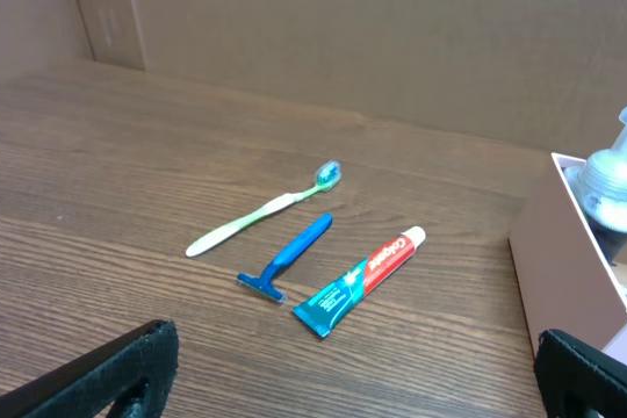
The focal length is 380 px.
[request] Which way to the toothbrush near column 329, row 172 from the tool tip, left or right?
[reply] left
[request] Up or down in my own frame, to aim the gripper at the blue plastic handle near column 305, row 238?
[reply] Move the gripper down.
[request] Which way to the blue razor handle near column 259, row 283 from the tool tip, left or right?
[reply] left
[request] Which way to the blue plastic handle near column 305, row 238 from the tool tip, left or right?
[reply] left
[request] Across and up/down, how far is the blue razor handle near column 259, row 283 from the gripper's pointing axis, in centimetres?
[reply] It's 7.4 cm left and 10.8 cm down in the gripper's frame.
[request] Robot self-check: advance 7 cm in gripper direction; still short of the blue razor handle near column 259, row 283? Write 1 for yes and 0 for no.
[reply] 1
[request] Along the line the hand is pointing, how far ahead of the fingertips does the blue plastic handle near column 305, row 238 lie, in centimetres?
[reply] Estimated 21.8 cm.
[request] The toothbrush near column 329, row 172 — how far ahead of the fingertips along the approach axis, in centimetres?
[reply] 32.2 cm in the pointing direction.
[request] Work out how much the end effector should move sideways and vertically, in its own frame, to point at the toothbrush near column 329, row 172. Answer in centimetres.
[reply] Aligning the claw with the toothbrush near column 329, row 172 in the gripper frame takes 2.9 cm left and 7.4 cm down.
